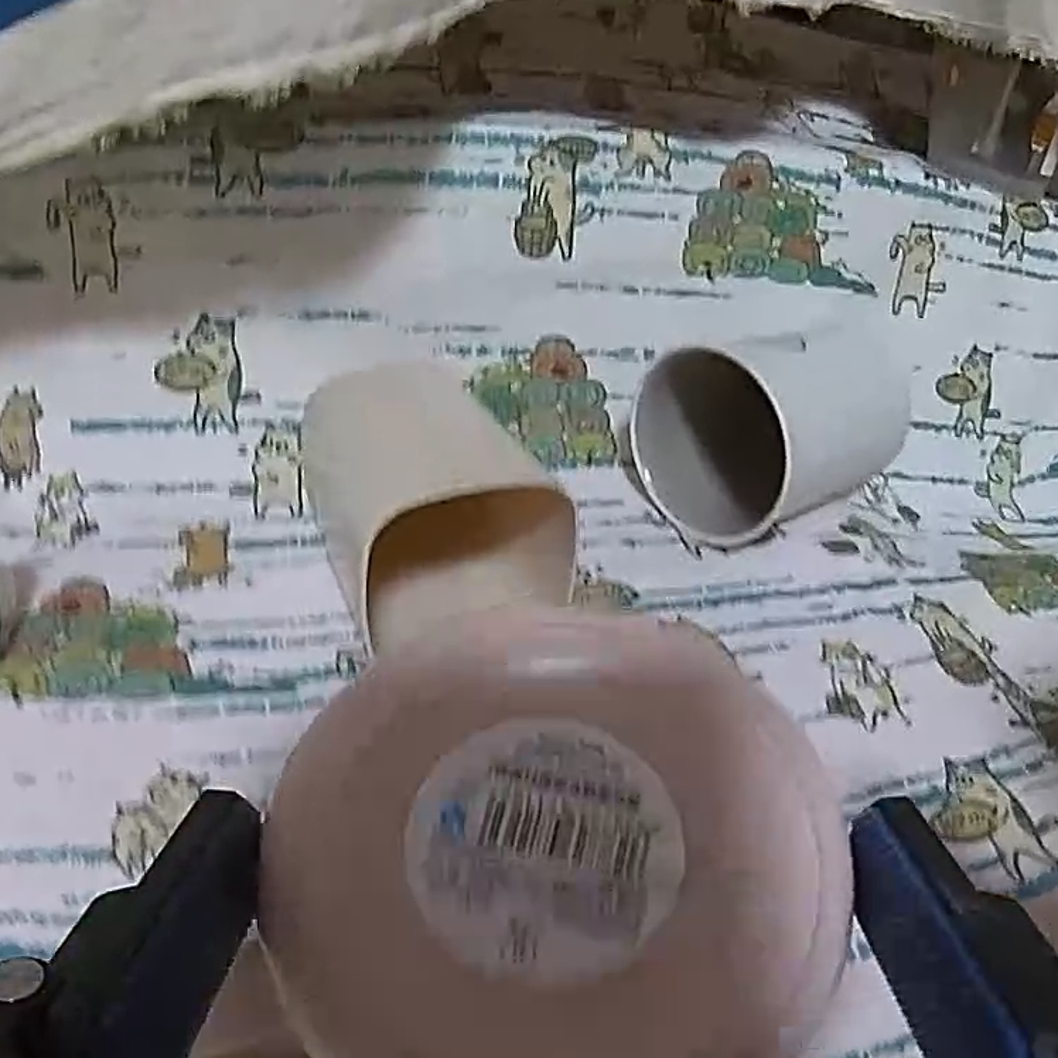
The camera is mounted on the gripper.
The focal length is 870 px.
Q: Which side of the image centre is crowded by the white cup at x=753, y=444, left or right?
A: right
Q: If the white cup must leave the photo by the nearest side, which way does it travel, left or right?
A: right
Q: If the camera wanted to lean toward the cat-print cloth at x=85, y=354, which way would it lean, right or left?
A: left
